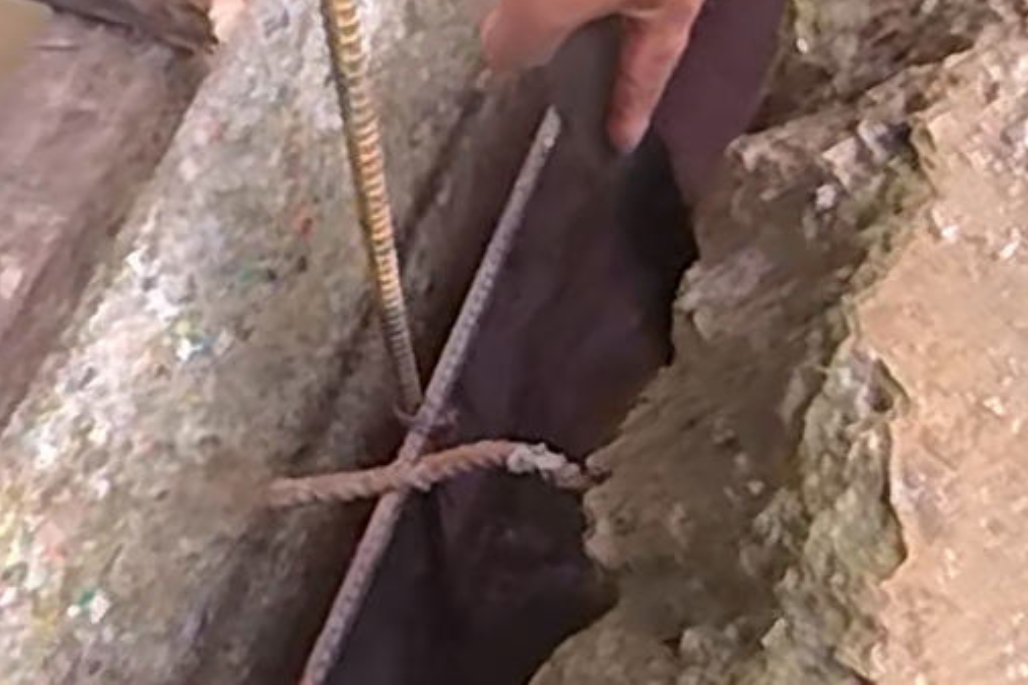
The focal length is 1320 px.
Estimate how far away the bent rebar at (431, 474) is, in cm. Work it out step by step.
Endpoints: (265, 491), (600, 472)
Real size: about 12.3 cm
Size in pixels = sqrt((600 - 265)^2 + (491 - 472)^2) = 336 px
Distance = focal length * real size / size in pixels = 1320 * 12.3 / 336 = 48.3 cm
